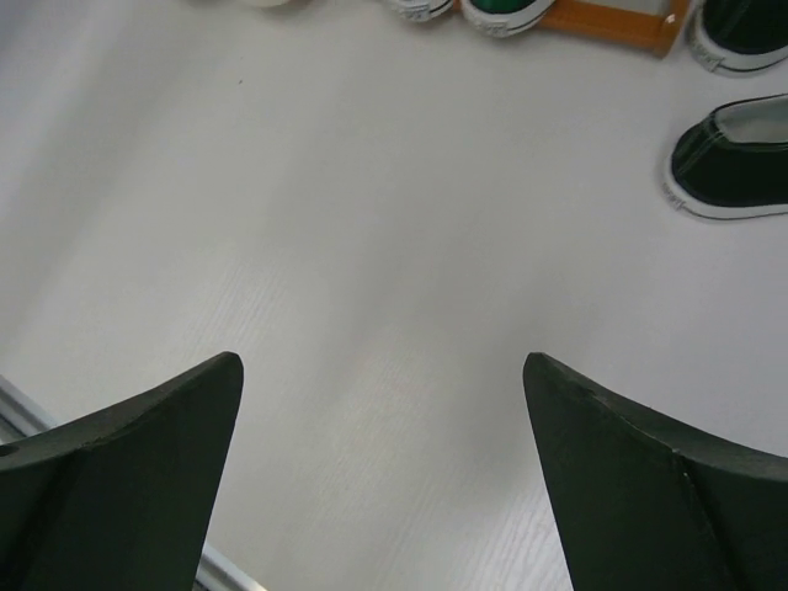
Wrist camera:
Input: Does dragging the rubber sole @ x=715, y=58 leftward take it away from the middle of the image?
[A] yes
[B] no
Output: B
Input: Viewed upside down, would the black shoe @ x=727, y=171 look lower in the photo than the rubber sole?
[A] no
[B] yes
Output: A
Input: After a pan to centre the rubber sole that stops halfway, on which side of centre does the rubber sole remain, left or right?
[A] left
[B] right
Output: B
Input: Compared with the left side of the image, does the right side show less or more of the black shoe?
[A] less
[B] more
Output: B
